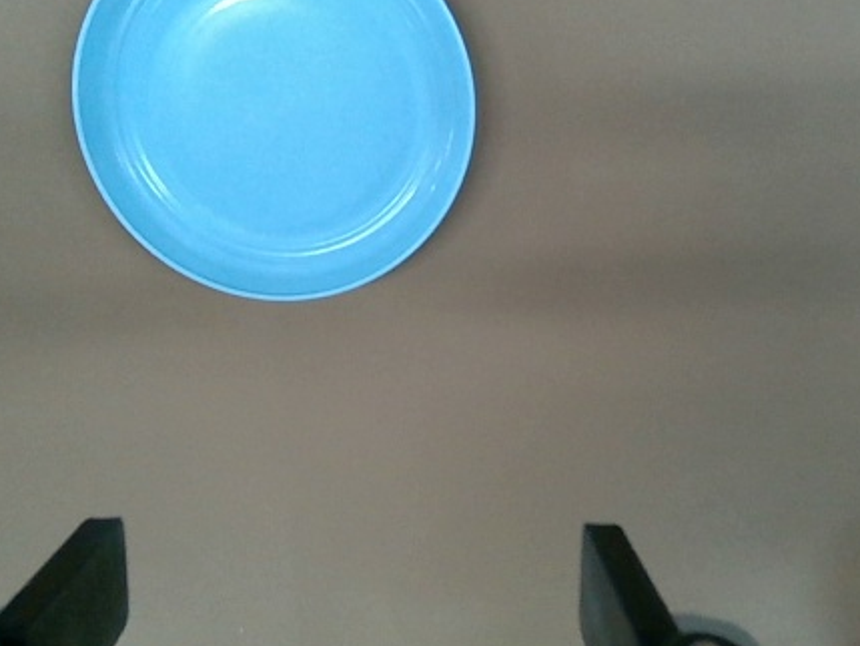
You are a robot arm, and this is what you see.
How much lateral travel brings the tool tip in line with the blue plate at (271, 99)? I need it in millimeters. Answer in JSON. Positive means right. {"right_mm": -59}
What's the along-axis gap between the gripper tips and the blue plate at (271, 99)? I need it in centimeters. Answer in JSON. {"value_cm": 25.0}
